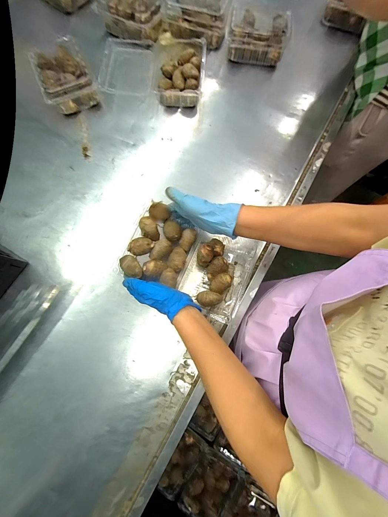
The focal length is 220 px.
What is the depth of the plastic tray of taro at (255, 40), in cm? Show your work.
Endpoints: (228, 35), (291, 35)
Actual size ~ 17.6 cm
Size in pixels = 291 - 228 = 63 px
Depth = focal length * actual size / size in pixels = 220 * 17.6 / 63 = 61.5 cm
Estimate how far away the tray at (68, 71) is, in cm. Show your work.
Endpoints: (58, 39), (90, 108)
Actual size ~ 19.9 cm
Size in pixels = sqrt((90 - 58)**2 + (108 - 39)**2) = 76 px
Depth = focal length * actual size / size in pixels = 220 * 19.9 / 76 = 57.6 cm
